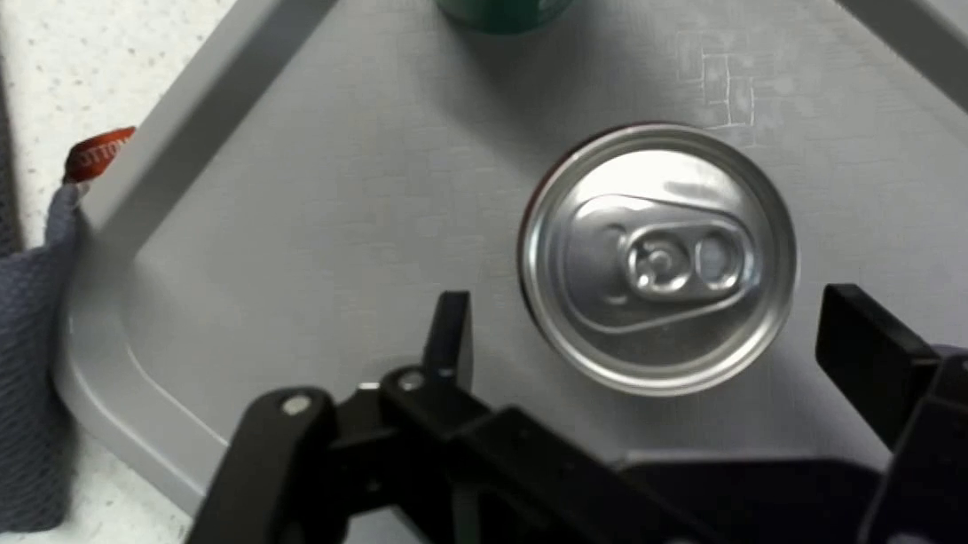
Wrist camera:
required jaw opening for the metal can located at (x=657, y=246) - 2.6 in.
